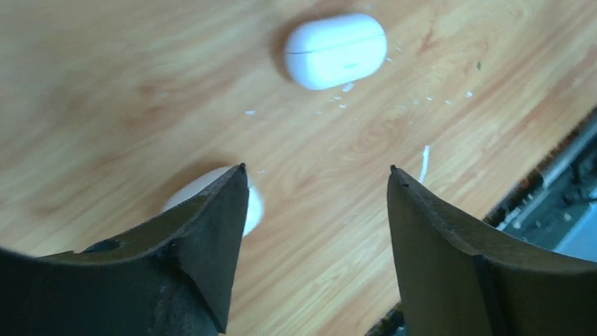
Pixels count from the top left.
| gripper advance to level with the white charging case located at (336, 46) | 93 millimetres. |
| the white charging case located at (336, 46) left-right offset | 10 millimetres right. |
